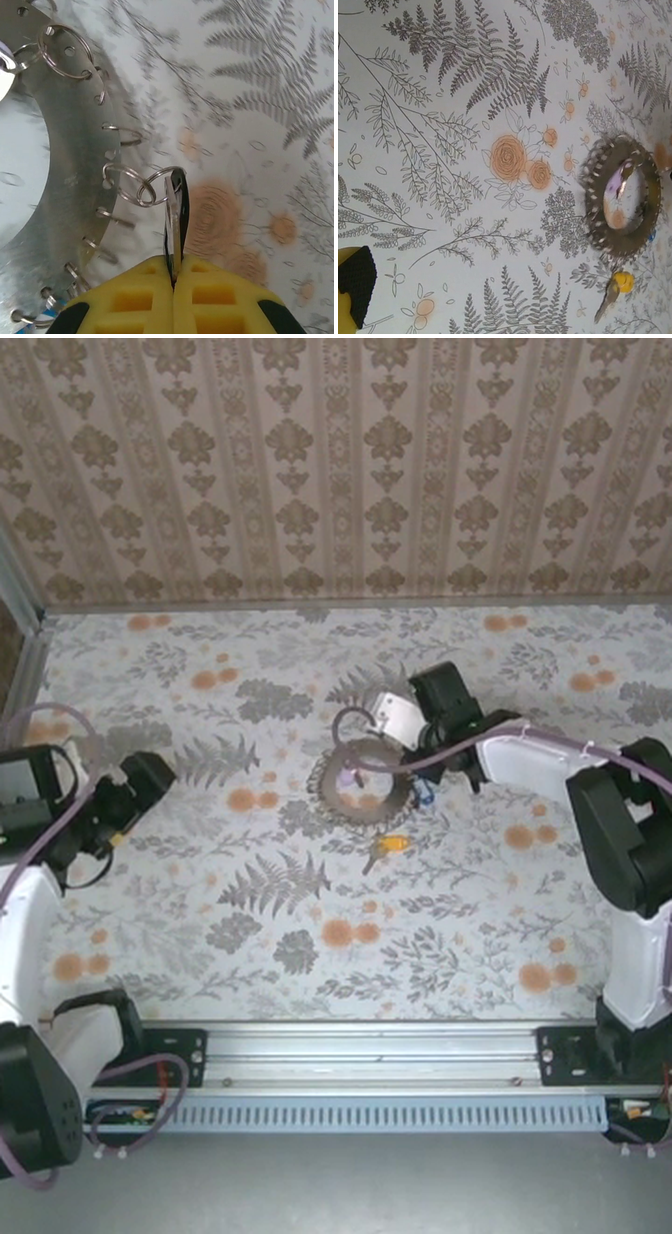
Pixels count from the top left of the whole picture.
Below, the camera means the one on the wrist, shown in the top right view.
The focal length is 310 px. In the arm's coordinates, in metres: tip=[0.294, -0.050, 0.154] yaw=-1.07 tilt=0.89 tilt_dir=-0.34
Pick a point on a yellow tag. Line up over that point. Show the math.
Yellow tag: pixel (623, 281)
Where the gripper would land: (375, 217)
Offset right in the image: about 0.290 m
Offset up in the image: about -0.107 m
Image right, in the arm's axes = (cos(yaw), sin(yaw)) = (cos(-1.07), sin(-1.07)) = (0.480, -0.877)
Image up, in the arm's axes = (-sin(yaw), cos(yaw)) = (0.877, 0.480)
Move = offset right * image right + offset up * image up = 0.290 * (0.480, -0.877) + (-0.107) * (0.877, 0.480) = (0.045, -0.306) m
Target = tip + move = (0.294, -0.050) + (0.045, -0.306) = (0.339, -0.356) m
Length of the move = sqrt(0.045^2 + (-0.306)^2) = 0.309 m
Already lined up (within 0.02 m)? 0.309 >= 0.02, so no
